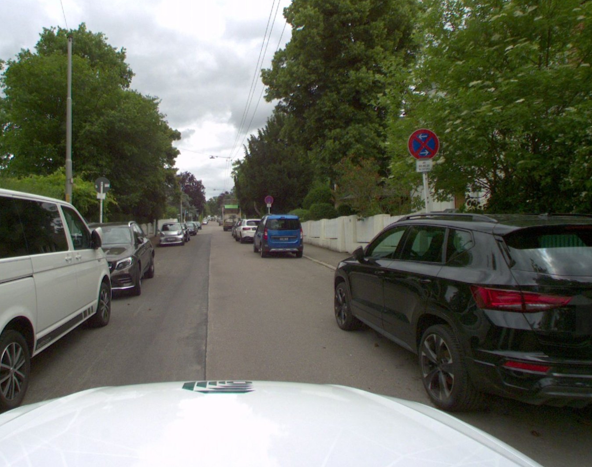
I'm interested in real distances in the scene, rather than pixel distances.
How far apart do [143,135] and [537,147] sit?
17.9 meters

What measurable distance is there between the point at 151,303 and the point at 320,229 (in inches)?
640

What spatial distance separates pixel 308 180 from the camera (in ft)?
148

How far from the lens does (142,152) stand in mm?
22243

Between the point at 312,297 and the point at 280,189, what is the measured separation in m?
32.8

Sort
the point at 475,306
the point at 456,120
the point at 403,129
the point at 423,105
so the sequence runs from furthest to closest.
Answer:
the point at 403,129, the point at 423,105, the point at 456,120, the point at 475,306

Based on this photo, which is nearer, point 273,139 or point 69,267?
point 69,267

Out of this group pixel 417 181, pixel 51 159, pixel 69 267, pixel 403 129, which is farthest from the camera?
pixel 51 159

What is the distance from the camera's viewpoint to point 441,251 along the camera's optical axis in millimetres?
4127

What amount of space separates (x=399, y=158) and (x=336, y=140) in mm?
16002

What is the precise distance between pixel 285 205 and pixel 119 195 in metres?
22.6

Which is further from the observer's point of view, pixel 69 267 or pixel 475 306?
pixel 69 267

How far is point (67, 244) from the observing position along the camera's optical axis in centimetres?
479

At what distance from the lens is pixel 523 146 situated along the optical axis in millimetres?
8335

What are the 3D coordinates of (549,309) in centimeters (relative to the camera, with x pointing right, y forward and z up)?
(164, 331, -50)

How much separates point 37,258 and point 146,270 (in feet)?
23.4

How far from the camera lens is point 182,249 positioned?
2324cm

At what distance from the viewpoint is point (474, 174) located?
1001 centimetres

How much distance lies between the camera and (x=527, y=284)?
3350 mm

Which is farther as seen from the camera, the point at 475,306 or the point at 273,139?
the point at 273,139

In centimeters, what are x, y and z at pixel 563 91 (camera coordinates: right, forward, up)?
(525, 995, 289)

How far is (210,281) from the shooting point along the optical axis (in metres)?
10.7

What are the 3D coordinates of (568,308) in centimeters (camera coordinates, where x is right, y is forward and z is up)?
(175, 331, -49)
